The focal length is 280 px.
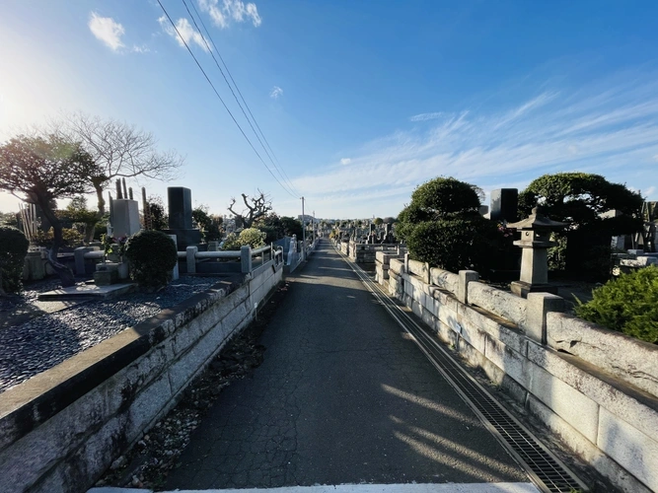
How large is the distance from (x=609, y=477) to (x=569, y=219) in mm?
9358

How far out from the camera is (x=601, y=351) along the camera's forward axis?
9.33 feet

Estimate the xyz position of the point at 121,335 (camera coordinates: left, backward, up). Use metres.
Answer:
(2.38, -3.25, -1.03)

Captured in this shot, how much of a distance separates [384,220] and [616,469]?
27306mm

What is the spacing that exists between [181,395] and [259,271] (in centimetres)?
529

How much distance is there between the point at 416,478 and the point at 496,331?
8.47ft

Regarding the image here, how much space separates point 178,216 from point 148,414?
7737 millimetres

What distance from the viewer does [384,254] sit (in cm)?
1318

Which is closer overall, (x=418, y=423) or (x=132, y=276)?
(x=418, y=423)

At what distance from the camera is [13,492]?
1.81 metres

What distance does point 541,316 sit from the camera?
11.5 feet

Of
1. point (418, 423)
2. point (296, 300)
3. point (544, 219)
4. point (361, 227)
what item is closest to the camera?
point (418, 423)

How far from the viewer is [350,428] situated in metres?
3.39

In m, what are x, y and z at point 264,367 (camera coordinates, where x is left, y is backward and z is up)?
(1.15, -5.08, -2.17)

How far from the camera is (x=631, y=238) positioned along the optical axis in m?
12.9

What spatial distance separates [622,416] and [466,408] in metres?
1.71

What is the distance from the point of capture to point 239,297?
22.4ft

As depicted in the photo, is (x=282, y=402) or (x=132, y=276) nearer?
(x=282, y=402)

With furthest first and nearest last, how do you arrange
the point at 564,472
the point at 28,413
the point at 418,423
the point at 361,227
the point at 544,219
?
the point at 361,227 → the point at 544,219 → the point at 418,423 → the point at 564,472 → the point at 28,413

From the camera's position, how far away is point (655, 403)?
224 centimetres

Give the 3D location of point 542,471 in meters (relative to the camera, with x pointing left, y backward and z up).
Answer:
(-2.05, -2.72, -2.17)

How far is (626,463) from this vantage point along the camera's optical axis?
7.72ft

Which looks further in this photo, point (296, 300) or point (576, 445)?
point (296, 300)
